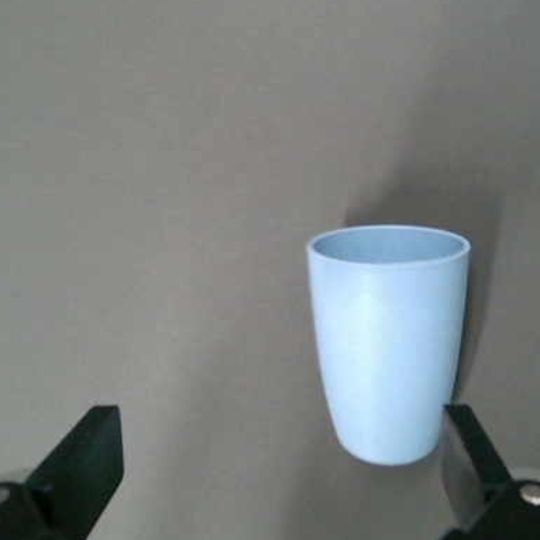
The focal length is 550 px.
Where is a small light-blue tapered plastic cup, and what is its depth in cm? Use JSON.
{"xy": [385, 282], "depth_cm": 24.5}
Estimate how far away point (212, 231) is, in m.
0.321
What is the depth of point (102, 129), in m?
0.322
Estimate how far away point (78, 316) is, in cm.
34.0
